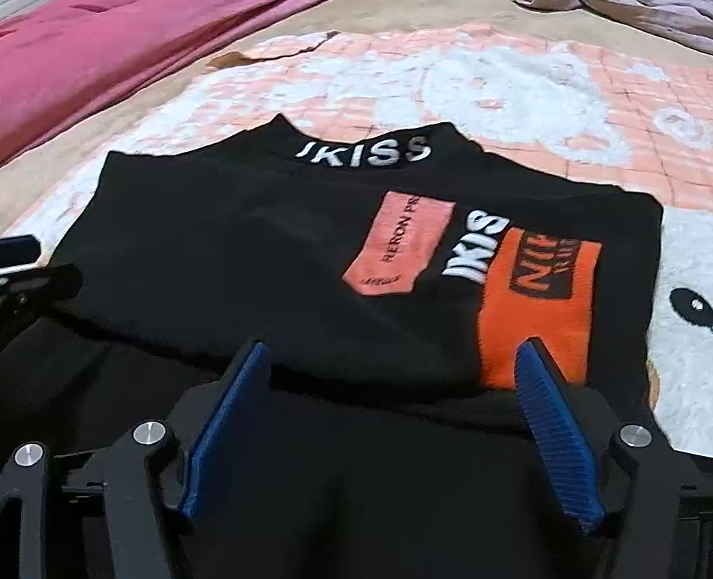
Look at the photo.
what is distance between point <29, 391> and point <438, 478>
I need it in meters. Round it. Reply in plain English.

The vector from point <29, 391> to point <438, 478> has a length of 0.22 m.

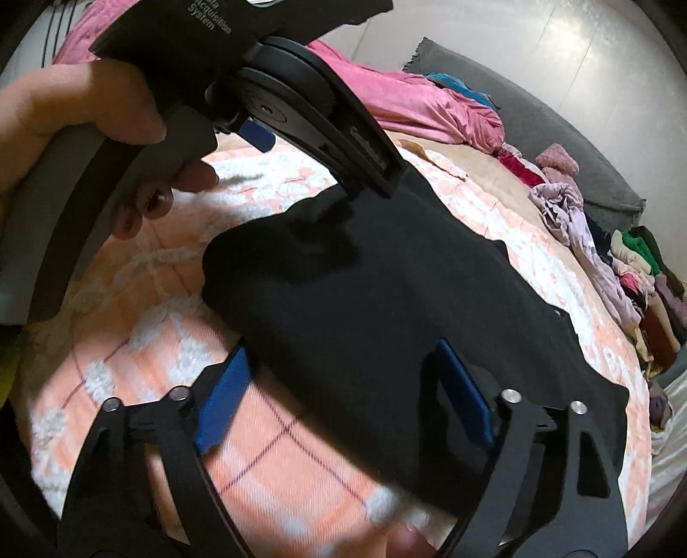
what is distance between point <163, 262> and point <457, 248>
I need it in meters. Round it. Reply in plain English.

The vector from point <163, 262> to point <457, 248> has a length of 0.20 m.

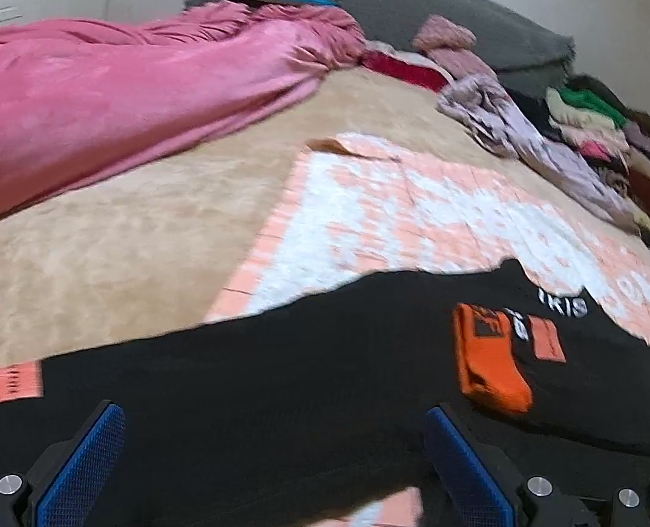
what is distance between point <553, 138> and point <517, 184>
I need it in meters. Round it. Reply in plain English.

The vector from point <553, 138> to point <517, 184> has a length of 1.09 m.

